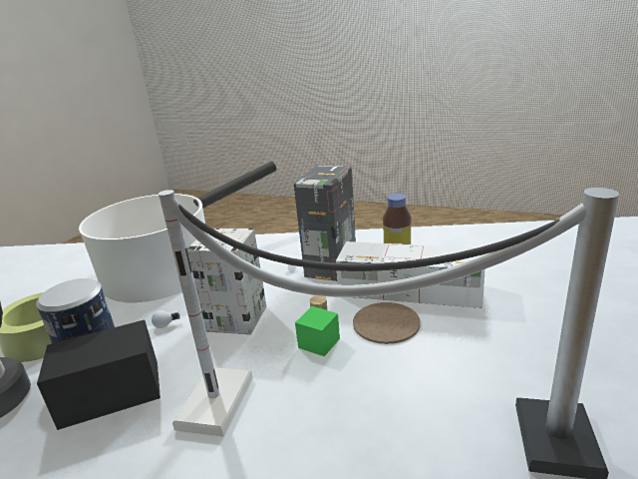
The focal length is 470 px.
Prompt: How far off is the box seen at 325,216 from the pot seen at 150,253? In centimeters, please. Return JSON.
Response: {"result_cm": 27.8}

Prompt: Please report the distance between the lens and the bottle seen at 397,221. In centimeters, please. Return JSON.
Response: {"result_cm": 76.0}

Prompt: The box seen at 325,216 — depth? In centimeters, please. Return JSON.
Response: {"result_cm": 71.6}

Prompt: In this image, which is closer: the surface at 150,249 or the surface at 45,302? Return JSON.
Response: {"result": "surface at 45,302"}

